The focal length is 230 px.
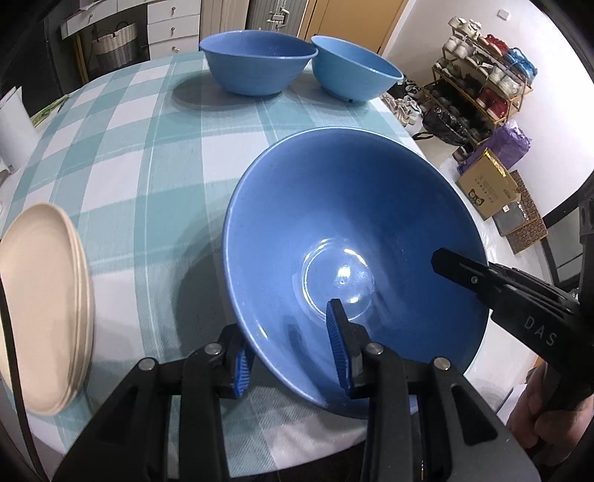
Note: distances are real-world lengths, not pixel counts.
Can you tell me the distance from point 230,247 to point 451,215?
0.509 ft

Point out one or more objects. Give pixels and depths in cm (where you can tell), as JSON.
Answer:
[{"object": "cardboard box", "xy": [486, 185], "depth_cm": 91.4}, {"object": "checked tablecloth", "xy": [149, 148], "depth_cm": 21.0}, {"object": "white roll", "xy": [11, 130]}, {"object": "large blue bowl", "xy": [334, 230], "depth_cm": 17.6}, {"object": "shoe rack", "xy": [483, 74]}]

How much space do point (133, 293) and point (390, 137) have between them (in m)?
0.393

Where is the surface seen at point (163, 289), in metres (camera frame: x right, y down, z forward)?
(-0.106, 0.034, 0.160)

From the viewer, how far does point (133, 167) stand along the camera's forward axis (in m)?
0.196

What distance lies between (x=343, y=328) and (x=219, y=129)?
0.259 metres

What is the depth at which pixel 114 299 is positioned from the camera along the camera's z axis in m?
0.144

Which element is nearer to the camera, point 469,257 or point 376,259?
point 469,257

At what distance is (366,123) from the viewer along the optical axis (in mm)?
313

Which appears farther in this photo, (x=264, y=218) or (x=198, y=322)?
(x=198, y=322)

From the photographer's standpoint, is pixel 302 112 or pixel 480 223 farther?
pixel 480 223

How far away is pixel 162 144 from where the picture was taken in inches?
8.51

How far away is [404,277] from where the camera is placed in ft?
0.557

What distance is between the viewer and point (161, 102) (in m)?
0.249

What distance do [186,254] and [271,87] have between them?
0.791 feet

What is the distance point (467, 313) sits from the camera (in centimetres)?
11.6

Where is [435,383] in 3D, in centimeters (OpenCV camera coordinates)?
(4.8, 4.7, 5.6)
